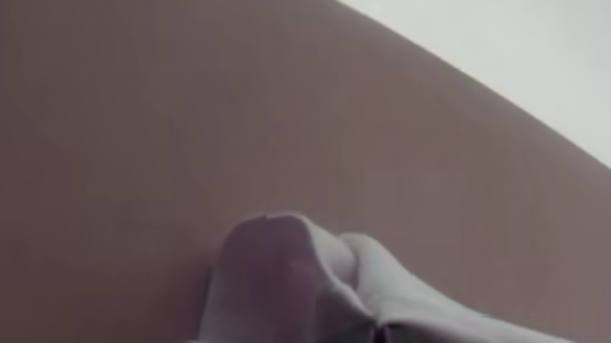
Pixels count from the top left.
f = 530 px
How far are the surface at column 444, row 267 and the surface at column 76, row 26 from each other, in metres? ~0.19 metres
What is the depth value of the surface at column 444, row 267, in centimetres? ~23 centimetres
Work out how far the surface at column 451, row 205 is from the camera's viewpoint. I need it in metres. ~0.24 metres
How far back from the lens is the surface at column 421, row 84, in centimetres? ~26 centimetres
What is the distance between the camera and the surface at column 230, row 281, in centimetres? ~17 centimetres
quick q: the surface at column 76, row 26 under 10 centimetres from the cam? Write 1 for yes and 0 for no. 0
